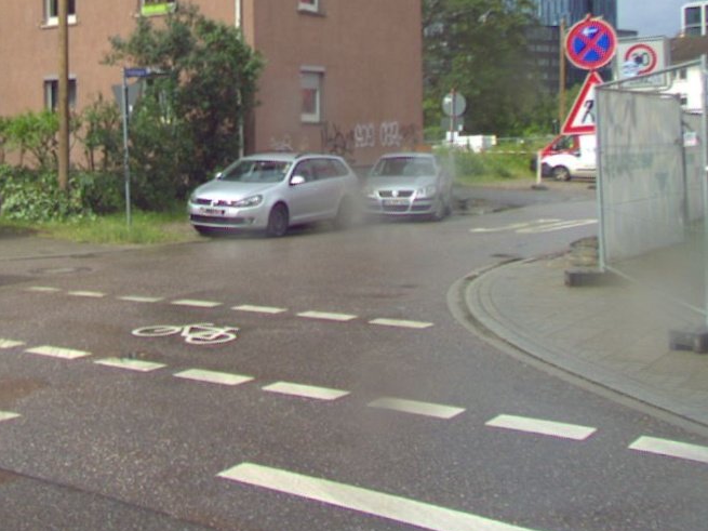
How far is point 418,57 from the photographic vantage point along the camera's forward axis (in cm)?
3302

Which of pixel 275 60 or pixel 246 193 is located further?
pixel 275 60

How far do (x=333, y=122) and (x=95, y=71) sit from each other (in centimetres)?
636

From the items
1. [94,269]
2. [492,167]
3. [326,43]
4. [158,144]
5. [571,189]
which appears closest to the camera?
[94,269]

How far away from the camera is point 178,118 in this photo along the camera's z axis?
2205 cm

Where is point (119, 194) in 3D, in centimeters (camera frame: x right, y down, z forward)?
(-467, -134, 2158)

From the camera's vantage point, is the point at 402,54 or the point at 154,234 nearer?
the point at 154,234

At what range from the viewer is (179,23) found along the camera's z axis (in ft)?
73.1

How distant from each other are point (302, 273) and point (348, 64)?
17.1 m

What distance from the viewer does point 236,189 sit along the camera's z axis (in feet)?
64.3

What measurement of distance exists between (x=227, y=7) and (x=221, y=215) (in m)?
8.13

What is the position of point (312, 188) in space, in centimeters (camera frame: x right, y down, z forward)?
(-75, -136, 2038)

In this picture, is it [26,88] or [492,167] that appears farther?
[492,167]

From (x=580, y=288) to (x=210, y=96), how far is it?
1382cm

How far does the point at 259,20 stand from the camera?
25.2 m

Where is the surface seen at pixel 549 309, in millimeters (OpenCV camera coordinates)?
(1617, 342, 10072)

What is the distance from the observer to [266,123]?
2570cm

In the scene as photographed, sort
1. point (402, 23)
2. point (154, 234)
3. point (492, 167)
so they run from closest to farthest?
point (154, 234), point (402, 23), point (492, 167)

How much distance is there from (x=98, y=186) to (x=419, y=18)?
15068 millimetres

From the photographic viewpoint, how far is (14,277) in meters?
12.5

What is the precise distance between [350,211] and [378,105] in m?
9.42

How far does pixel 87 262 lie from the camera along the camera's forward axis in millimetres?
14238

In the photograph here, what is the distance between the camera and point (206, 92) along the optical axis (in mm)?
22765
